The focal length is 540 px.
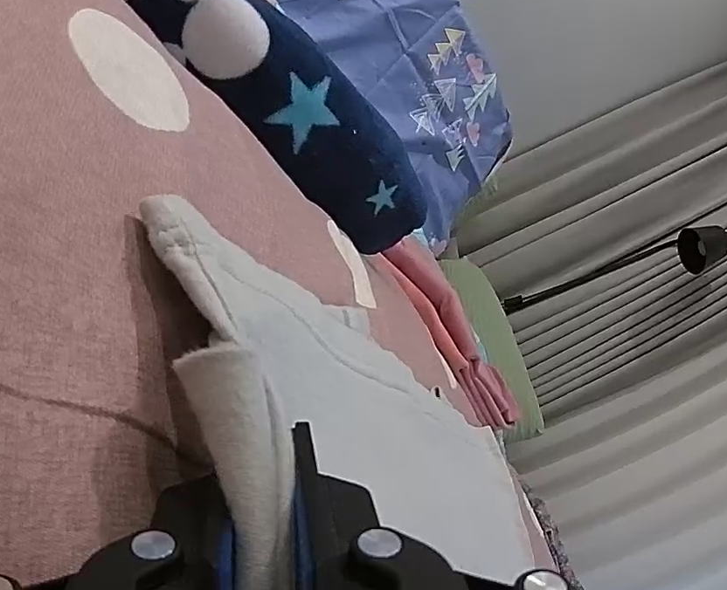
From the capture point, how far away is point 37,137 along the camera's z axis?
11.2 centimetres

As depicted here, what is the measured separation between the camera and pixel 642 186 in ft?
5.306

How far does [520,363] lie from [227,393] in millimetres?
1409

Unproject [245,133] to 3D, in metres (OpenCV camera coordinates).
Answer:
(-0.062, -0.088, 0.279)

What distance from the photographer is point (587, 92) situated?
170.1 centimetres

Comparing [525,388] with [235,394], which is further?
[525,388]

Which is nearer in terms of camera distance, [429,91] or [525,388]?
[429,91]

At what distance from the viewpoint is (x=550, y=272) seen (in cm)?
167.5

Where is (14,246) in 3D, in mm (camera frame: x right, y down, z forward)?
(-70, -10, 93)

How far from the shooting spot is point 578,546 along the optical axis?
52.48 inches

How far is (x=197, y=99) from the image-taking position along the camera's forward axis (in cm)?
22.8

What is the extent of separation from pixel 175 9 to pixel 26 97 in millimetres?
225

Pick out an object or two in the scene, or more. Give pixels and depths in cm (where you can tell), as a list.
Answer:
- pale grey-white garment (362, 402)
- black lamp (702, 250): 126.1 cm

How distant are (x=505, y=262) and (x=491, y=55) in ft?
2.146

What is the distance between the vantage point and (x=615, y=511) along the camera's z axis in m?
1.341

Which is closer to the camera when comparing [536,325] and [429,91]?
[429,91]

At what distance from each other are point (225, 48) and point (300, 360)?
24.3 centimetres

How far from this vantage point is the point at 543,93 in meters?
1.650
